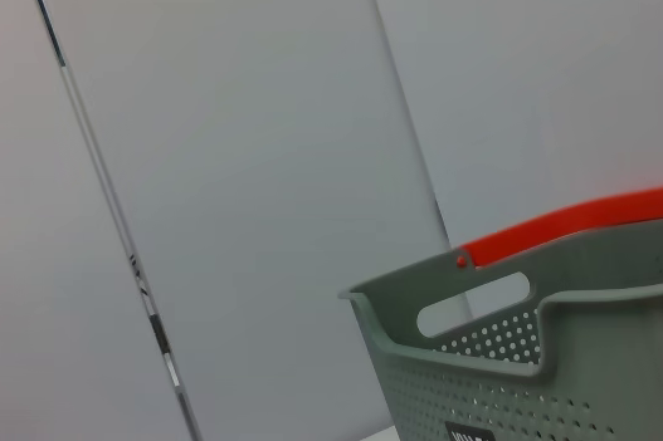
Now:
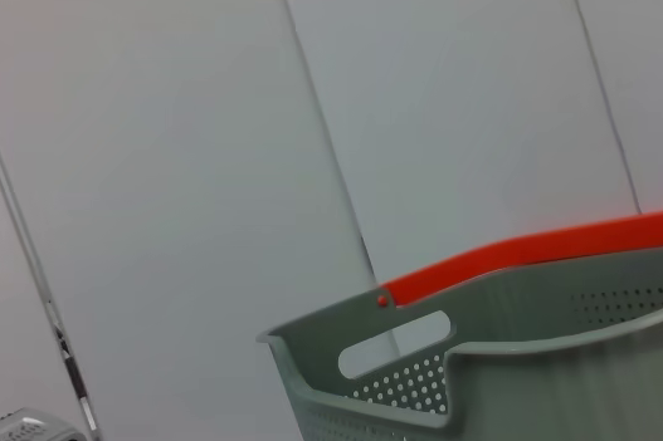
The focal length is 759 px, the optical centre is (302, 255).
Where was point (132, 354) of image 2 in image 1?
[213, 313]
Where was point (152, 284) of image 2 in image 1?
[231, 246]
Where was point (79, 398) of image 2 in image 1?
[163, 354]
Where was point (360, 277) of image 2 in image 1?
[434, 243]
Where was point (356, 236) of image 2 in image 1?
[430, 200]
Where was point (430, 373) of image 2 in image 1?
[509, 334]
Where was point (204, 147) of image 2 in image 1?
[281, 112]
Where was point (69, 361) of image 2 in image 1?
[154, 317]
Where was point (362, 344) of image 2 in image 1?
[435, 308]
